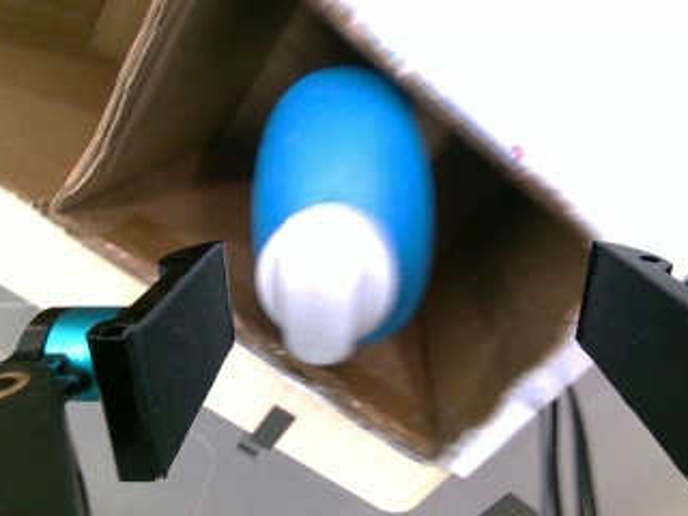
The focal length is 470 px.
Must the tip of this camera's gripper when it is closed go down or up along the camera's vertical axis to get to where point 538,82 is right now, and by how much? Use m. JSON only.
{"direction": "up", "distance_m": 0.110}

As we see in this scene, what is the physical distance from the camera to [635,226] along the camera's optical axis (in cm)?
29.0

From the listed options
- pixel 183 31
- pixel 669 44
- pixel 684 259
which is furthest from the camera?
pixel 684 259

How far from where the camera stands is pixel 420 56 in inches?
10.58

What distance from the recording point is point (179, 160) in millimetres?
233

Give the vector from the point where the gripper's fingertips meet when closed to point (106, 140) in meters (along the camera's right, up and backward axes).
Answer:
(-0.088, 0.044, -0.034)

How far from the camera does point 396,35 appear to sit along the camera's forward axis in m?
0.265

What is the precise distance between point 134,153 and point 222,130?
0.119 meters

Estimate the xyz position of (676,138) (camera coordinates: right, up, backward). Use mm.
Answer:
(199, 72, -269)

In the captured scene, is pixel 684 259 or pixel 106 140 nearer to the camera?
pixel 106 140

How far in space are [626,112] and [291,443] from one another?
1.164ft

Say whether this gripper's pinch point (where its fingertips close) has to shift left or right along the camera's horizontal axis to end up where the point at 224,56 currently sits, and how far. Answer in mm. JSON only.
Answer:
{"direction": "left", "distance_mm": 66}

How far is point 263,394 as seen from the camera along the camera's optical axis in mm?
384

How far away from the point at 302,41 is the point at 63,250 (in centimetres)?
23.1

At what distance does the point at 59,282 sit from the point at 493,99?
0.336 m

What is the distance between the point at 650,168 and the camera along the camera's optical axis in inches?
10.89

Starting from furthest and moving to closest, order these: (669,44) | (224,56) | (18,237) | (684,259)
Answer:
(18,237), (684,259), (669,44), (224,56)

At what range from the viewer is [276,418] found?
0.394 m

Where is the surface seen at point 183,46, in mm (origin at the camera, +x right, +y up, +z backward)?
(-52, 69, -154)

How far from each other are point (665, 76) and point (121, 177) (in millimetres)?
289

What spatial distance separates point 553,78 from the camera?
265 millimetres

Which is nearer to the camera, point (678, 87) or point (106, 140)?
point (106, 140)

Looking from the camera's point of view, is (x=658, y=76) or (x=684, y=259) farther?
(x=684, y=259)

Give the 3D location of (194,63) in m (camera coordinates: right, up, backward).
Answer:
(-0.055, 0.071, -0.173)

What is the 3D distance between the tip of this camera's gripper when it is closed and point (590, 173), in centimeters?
22.6

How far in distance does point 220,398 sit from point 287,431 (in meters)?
0.063

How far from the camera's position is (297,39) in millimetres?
274
